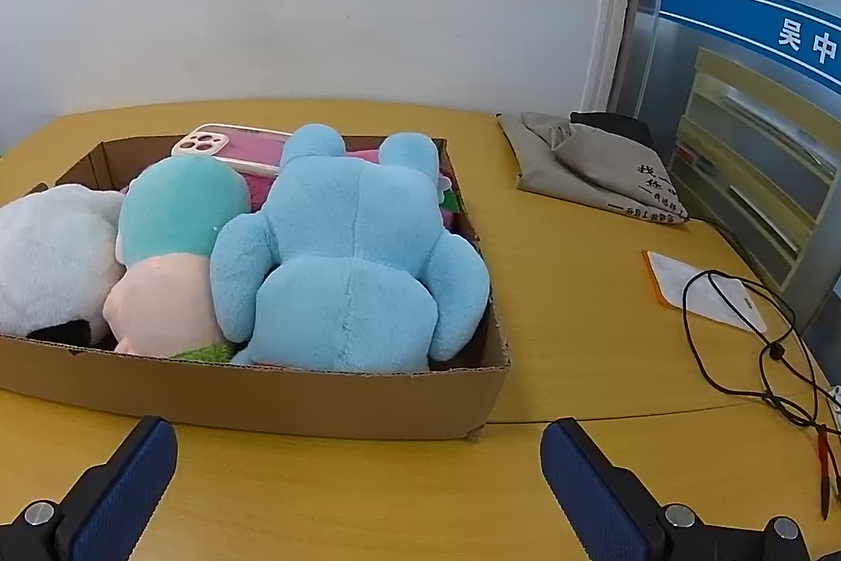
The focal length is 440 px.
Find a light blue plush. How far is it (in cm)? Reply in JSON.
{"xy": [351, 263], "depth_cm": 24.0}
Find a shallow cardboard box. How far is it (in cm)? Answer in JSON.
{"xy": [250, 395], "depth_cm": 23.5}
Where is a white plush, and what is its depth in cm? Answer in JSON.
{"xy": [38, 263], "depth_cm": 23.4}
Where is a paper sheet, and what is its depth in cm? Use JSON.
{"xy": [695, 288], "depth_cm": 41.9}
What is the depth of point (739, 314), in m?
0.38
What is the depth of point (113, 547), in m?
0.07
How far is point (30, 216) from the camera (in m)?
0.24
